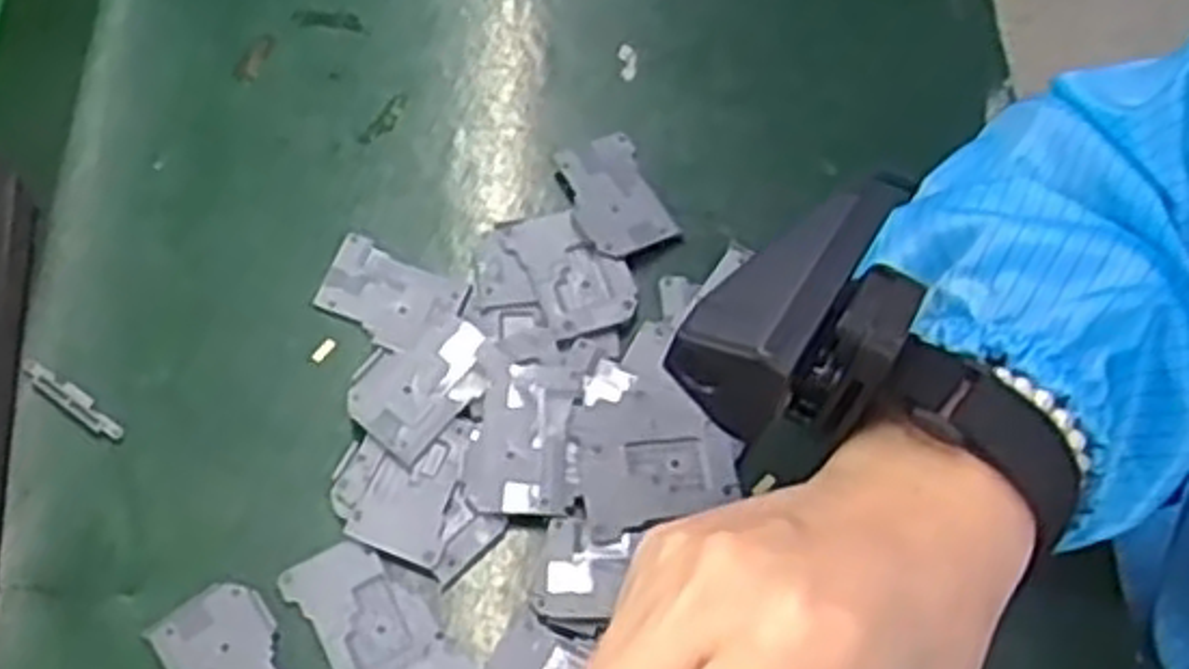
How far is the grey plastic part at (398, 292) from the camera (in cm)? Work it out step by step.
Opposite edges: (333, 258), (455, 315)
True span ≈ 4.5 cm
Span in pixels = √((455 − 333)² + (315 − 258)²) = 135 px
Focal length ≈ 1210 px
Distance from the camera = focal length × true span / span in pixels = 1210 × 4.5 / 135 = 40.3 cm
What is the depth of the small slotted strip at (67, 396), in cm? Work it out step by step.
Opposite edges: (23, 363), (123, 440)
True span ≈ 4.1 cm
Span in pixels = √((123 − 23)² + (440 − 363)²) = 126 px
Distance from the camera = focal length × true span / span in pixels = 1210 × 4.1 / 126 = 39.4 cm
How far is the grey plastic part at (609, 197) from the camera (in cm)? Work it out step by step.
Opposite edges: (586, 143), (641, 254)
True span ≈ 4.3 cm
Span in pixels = √((641 − 586)² + (254 − 143)²) = 124 px
Distance from the camera = focal length × true span / span in pixels = 1210 × 4.3 / 124 = 42.0 cm
